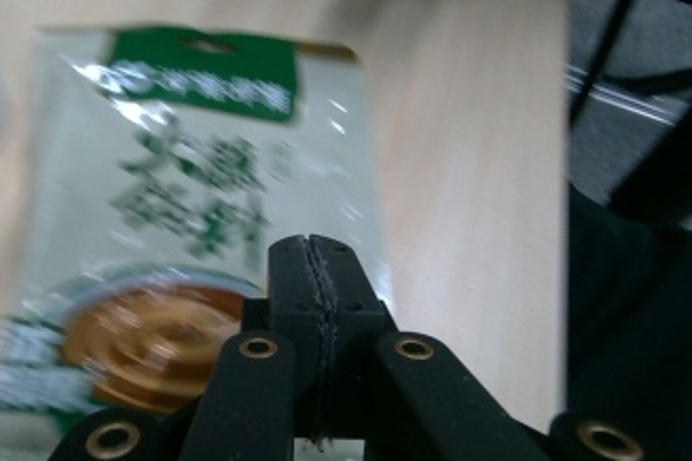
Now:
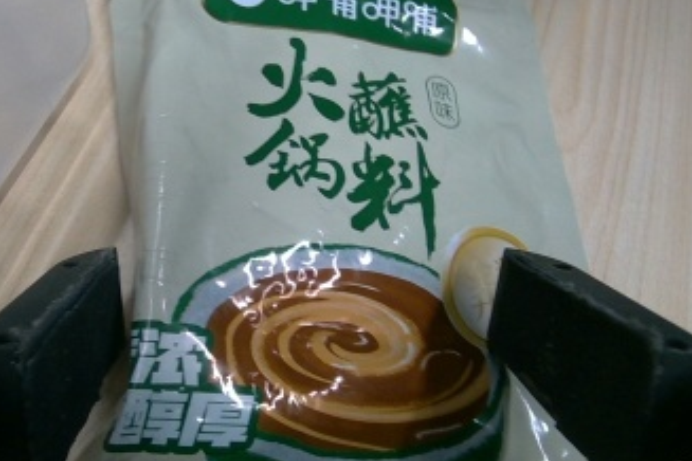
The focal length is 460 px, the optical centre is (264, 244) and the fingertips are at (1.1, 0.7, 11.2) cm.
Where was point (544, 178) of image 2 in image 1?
[358, 217]
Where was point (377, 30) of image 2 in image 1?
[237, 108]
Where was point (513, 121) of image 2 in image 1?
[338, 174]
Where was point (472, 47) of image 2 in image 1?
[313, 118]
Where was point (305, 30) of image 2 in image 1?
[177, 108]
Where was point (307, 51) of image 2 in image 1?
[177, 124]
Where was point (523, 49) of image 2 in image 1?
[356, 118]
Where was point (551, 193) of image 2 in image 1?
[362, 228]
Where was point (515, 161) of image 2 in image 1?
[333, 205]
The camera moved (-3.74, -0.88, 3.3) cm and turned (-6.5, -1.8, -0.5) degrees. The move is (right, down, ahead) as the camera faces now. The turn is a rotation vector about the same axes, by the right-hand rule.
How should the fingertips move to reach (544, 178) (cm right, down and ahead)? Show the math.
Same point in image 1: (358, 217)
Lens distortion: small
Corrected for the turn = (358, 217) rotated by (6.5, 1.8, 0.5) degrees = (375, 165)
Disparity in x = 375 − 544 = -169 px
Pixels from centre = 375 − 264 = 111 px
Depth = (focal length × move right − pixels from centre × move ahead) ÷ disparity = (460 × (-3.74) − 111 × 3.3) ÷ (-169) = (-1720.4 − 366.3) ÷ (-169) = -2086.7 ÷ (-169) = 12.3 cm
Right of the camera = (x − centre x) × depth ÷ focal length = (544 − 264) × 12.3 ÷ 460 = 7.5 cm
Down from the camera = (y − centre y) × depth ÷ focal length = (178 − 244) × 12.3 ÷ 460 = -1.8 cm
Offset = (right, down, depth) − fingertips = (7.5, -1.8, 12.3) − (1.1, 0.7, 11.2) = (6.4, -2.5, 1.1) cm
Between the fingers? no
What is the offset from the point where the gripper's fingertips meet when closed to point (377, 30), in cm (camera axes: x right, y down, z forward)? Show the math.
Same point in image 1: (237, 108)
Lens distortion: small
Corrected for the turn = (237, 108) rotated by (6.5, 1.8, 0.5) degrees = (252, 49)
Disparity in x = 252 − 377 = -125 px
Pixels from centre = 252 − 264 = -12 px
Depth = (focal length × move right − pixels from centre × move ahead) ÷ disparity = (460 × (-3.74) − (-12) × 3.3) ÷ (-125) = (-1720.4 − (-39.6)) ÷ (-125) = -1680.8 ÷ (-125) = 13.4 cm
Right of the camera = (x − centre x) × depth ÷ focal length = (377 − 264) × 13.4 ÷ 460 = 3.3 cm
Down from the camera = (y − centre y) × depth ÷ focal length = (30 − 244) × 13.4 ÷ 460 = -6.2 cm
Offset = (right, down, depth) − fingertips = (3.3, -6.2, 13.4) − (1.1, 0.7, 11.2) = (2.2, -6.9, 2.2) cm
Between the fingers? no
